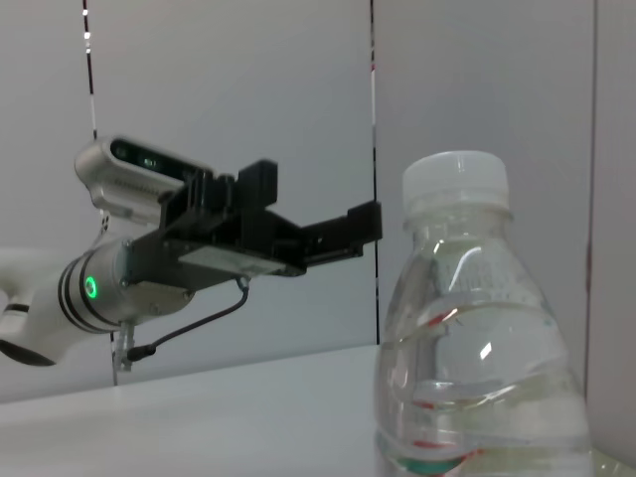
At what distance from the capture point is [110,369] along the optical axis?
2.713ft

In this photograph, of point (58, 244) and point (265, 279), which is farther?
point (265, 279)

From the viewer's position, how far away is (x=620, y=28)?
534 millimetres

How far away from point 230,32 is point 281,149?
0.17 m

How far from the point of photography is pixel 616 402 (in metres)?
0.57

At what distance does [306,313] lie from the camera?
923 millimetres

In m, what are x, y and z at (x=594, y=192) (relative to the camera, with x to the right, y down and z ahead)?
(0.256, -0.045, 0.575)

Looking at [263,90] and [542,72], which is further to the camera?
[263,90]

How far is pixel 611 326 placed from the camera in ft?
1.88

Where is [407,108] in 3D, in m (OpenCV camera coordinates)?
(0.116, -0.183, 0.841)

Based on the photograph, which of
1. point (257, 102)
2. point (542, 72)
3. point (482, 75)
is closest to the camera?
point (542, 72)

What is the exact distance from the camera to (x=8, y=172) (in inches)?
29.52

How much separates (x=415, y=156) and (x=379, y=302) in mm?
255

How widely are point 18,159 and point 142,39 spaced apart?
219 mm

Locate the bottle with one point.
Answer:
(459, 348)

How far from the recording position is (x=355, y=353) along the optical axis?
925mm

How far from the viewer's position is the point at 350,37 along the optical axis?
89.1 centimetres

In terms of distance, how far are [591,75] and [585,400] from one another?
318 mm
